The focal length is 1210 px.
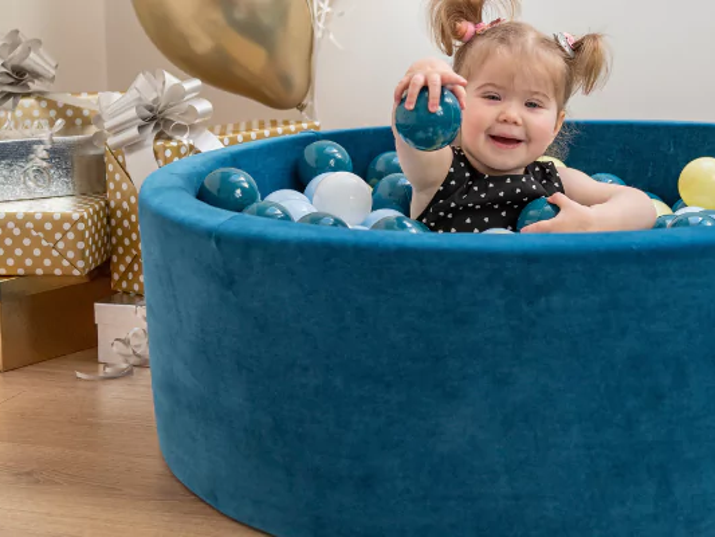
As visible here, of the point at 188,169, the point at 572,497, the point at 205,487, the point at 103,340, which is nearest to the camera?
the point at 572,497

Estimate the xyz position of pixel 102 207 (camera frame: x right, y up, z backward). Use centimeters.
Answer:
(-50, 12, -239)

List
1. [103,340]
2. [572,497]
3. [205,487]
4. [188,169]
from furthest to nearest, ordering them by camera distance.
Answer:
[103,340]
[188,169]
[205,487]
[572,497]

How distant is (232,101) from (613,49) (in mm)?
1058

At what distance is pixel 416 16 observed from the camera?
3.07m

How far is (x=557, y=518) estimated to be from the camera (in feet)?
4.58

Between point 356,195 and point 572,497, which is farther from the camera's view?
point 356,195

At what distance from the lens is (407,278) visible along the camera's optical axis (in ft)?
4.39

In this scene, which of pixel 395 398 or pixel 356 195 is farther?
pixel 356 195

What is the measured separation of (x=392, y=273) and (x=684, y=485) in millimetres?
422

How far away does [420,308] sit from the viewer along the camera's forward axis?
52.9 inches

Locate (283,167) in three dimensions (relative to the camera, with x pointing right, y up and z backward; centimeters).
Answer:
(-14, 20, -239)

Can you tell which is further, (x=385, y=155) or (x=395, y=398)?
(x=385, y=155)

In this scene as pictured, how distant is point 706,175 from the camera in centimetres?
223

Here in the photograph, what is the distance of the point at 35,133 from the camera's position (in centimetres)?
254

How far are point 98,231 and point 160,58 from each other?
3.62 feet

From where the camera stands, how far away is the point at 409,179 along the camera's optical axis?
6.58 feet

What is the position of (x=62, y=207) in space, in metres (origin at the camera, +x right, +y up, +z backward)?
(-0.56, 0.12, -2.35)

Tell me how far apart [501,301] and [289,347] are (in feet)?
0.88

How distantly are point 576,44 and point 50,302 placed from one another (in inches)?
43.8

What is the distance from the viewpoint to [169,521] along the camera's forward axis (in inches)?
63.5

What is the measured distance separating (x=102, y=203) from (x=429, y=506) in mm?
1209

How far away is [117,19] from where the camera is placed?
3.37m
